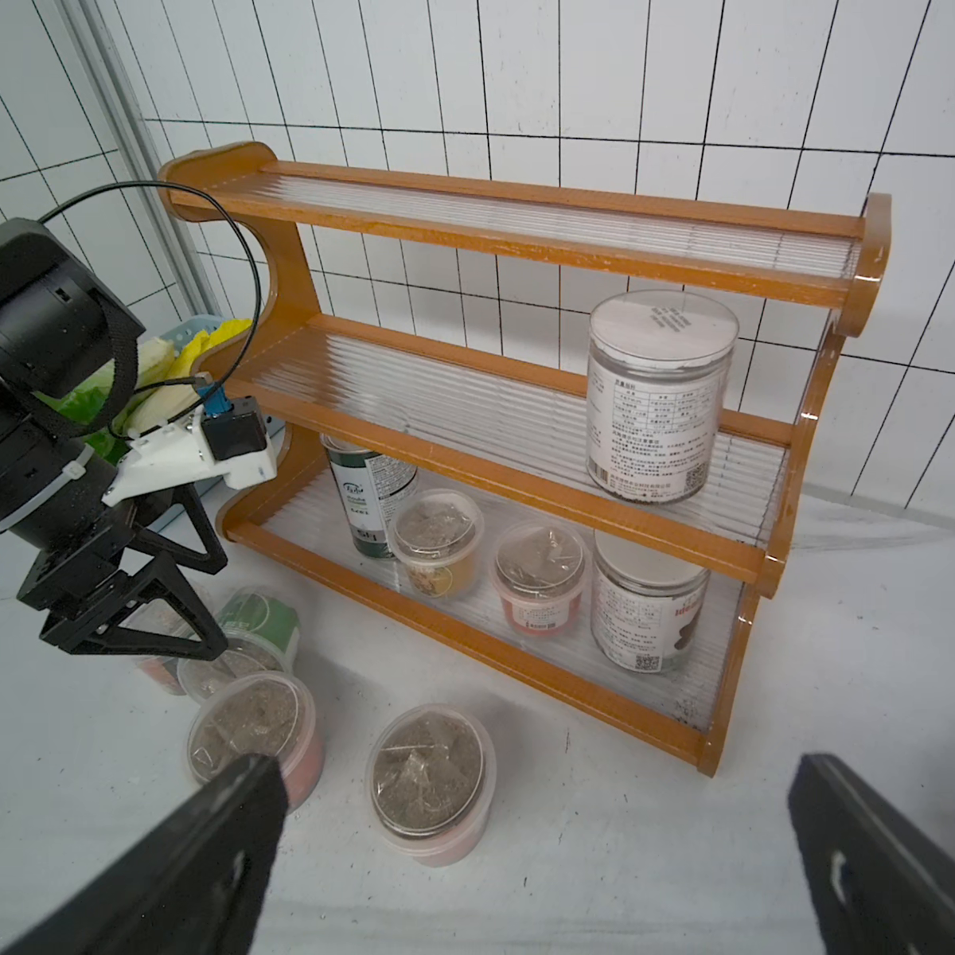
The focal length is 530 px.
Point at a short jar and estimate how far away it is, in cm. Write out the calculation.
Position in the image: (661, 336)
Edge pixels: (588, 387), (722, 404)
Size in pixels = sqrt((722 - 588)^2 + (404 - 387)^2) = 135 px
True size ≈ 7.7 cm
Depth = focal length * true size / size in pixels = 530 * 7.7 / 135 = 30.2 cm
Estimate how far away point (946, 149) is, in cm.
40.1
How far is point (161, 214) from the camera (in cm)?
75.8
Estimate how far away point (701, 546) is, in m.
0.32
